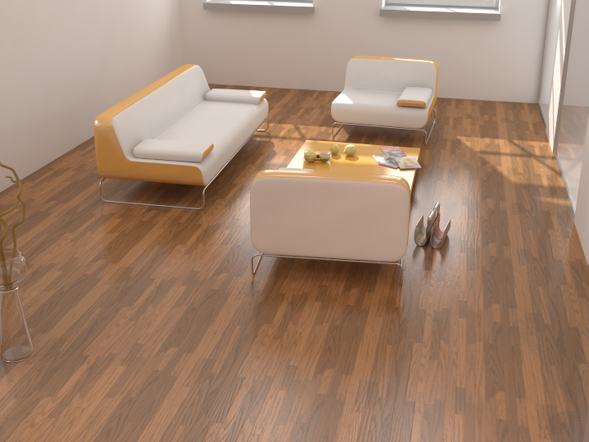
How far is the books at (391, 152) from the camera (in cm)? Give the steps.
Opposite edges: (381, 150), (404, 152)
Real size ~ 18.8 cm
Size in pixels = sqrt((404 - 381)**2 + (152 - 150)**2) = 23 px
Focal length ~ 730 px
Distance = focal length * real size / size in pixels = 730 * 18.8 / 23 = 596.7 cm
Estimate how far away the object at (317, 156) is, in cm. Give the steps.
Opposite edges: (303, 156), (331, 156)
Real size ~ 22.1 cm
Size in pixels = 331 - 303 = 28 px
Distance = focal length * real size / size in pixels = 730 * 22.1 / 28 = 576.2 cm
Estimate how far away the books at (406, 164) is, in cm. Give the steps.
Opposite edges: (394, 159), (421, 167)
Real size ~ 22.3 cm
Size in pixels = sqrt((421 - 394)**2 + (167 - 159)**2) = 28 px
Distance = focal length * real size / size in pixels = 730 * 22.3 / 28 = 581.4 cm
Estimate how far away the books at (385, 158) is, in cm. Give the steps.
Opposite edges: (372, 156), (397, 163)
Real size ~ 21.0 cm
Size in pixels = sqrt((397 - 372)**2 + (163 - 156)**2) = 26 px
Distance = focal length * real size / size in pixels = 730 * 21.0 / 26 = 589.6 cm
